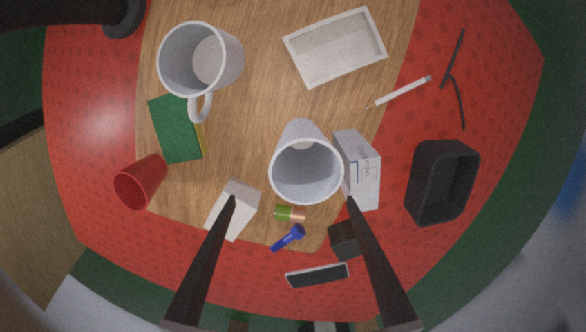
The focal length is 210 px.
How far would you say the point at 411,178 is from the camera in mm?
318

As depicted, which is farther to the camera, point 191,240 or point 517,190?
point 517,190

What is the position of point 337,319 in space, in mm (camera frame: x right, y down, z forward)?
(154, 529, 583)

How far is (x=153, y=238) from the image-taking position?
1.301ft

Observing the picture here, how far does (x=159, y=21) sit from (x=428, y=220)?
1.774ft

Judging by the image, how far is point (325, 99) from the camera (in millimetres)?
269

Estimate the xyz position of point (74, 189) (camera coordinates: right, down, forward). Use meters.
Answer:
(-0.582, 0.063, 0.340)

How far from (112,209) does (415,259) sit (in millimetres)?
756

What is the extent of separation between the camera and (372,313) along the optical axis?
0.581 m

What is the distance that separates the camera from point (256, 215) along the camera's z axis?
14.04 inches

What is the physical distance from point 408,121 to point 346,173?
0.150 metres

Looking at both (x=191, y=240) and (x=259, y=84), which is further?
(x=191, y=240)

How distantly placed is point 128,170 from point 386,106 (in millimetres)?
375

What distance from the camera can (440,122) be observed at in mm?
281

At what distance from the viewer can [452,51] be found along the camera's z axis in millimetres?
227

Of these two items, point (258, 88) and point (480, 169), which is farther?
point (480, 169)

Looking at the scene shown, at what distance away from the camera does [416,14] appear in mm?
208
